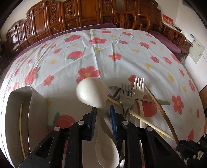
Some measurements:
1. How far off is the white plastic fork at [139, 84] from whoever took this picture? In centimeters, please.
Looks like 14.9 cm.
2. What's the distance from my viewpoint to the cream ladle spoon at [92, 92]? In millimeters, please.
Somewhere near 117 mm.
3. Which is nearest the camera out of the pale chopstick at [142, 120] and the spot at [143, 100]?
The pale chopstick at [142, 120] is nearer.
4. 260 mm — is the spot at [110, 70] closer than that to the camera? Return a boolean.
true
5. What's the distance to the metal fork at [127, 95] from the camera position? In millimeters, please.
It's about 137 mm away.
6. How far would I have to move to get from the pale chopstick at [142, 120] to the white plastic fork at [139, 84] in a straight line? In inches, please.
Somewhere around 2.8 in.
